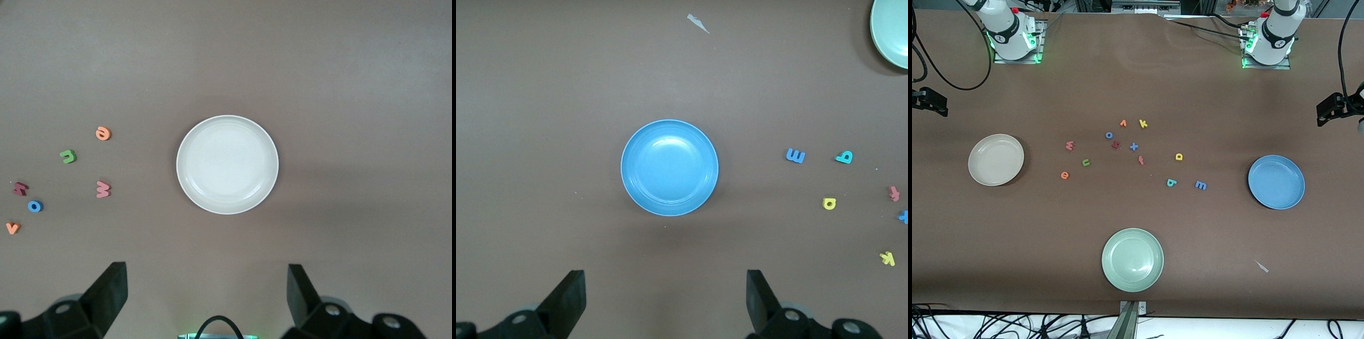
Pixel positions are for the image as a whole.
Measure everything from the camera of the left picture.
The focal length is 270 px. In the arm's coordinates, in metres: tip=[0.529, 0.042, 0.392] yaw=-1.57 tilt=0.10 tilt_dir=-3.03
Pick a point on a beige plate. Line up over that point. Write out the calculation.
Beige plate: pixel (228, 164)
Spot straight below the gripper: (217, 157)
Offset right in the image ≈ 0.021 m
Offset up in the image ≈ -0.013 m
Image right, in the arm's axes = (cos(yaw), sin(yaw)) = (cos(-1.57), sin(-1.57)) = (0.001, -1.000)
Image up, in the arm's axes = (-sin(yaw), cos(yaw)) = (1.000, 0.001)
Move = offset right × image right + offset up × image up = 0.021 × (0.001, -1.000) + (-0.013) × (1.000, 0.001) = (-0.013, -0.021) m
Goal = tip + move = (0.529, 0.042) + (-0.013, -0.021) = (0.516, 0.021) m
Distance to move = √((-0.013)² + (-0.021)²) = 0.025 m
Lined up already (within 0.02 m)? 0.025 ≥ 0.02, so no
